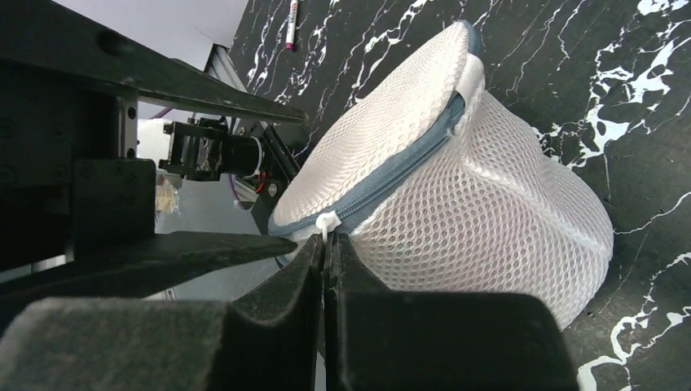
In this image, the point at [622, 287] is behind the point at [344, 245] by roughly 10.6 centimetres.
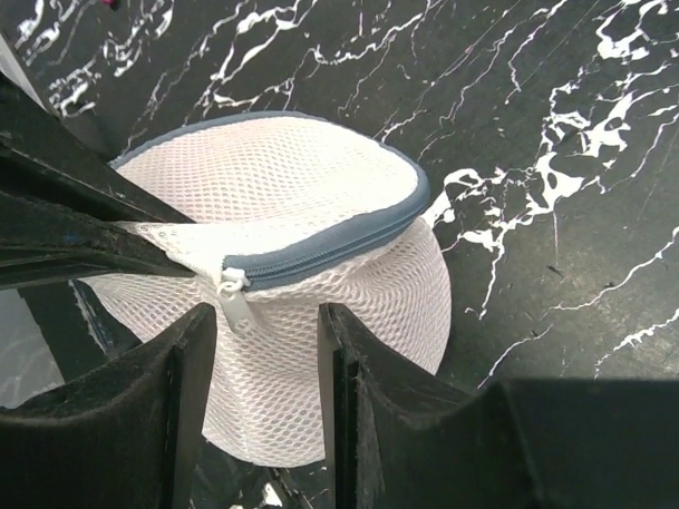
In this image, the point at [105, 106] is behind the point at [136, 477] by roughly 35.6 centimetres.
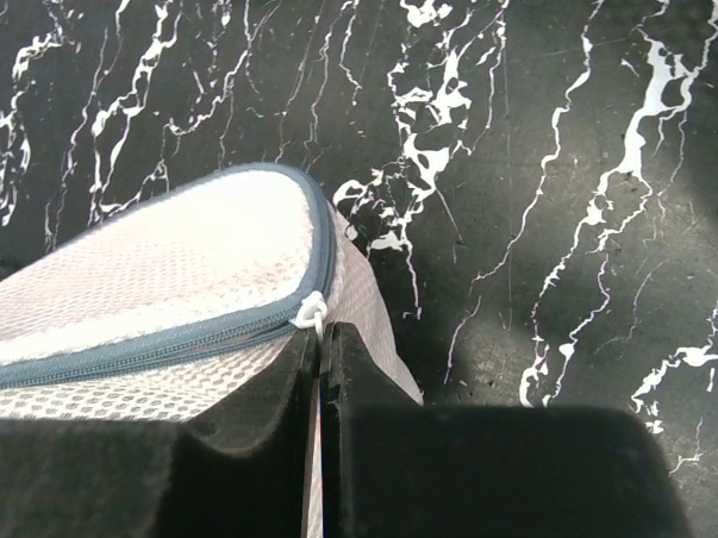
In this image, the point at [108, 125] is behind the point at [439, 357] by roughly 9.3 centimetres.
